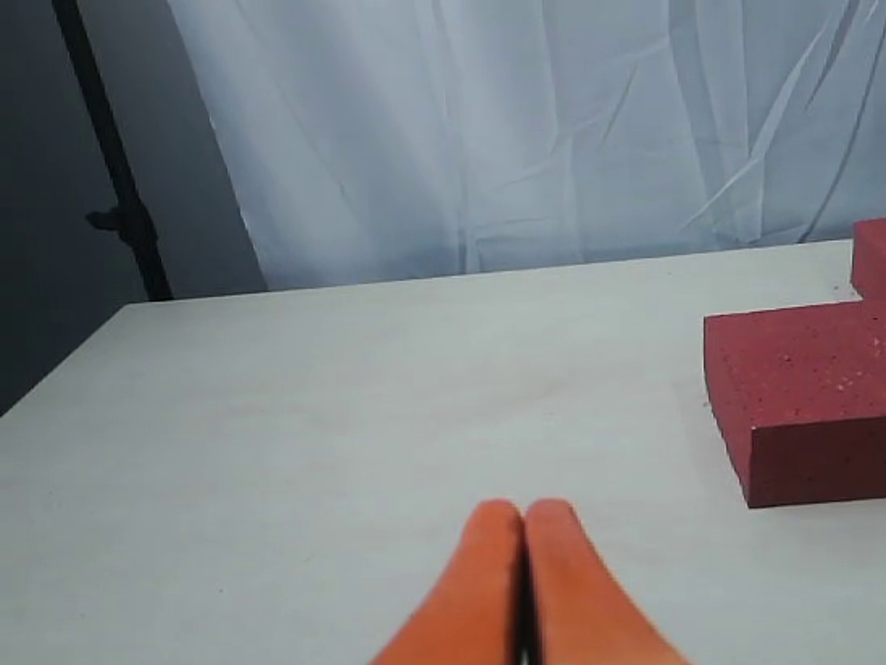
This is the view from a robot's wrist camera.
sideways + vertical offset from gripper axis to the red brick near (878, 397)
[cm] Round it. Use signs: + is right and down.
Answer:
[18, 9]
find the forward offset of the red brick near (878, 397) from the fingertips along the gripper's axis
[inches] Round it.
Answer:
10
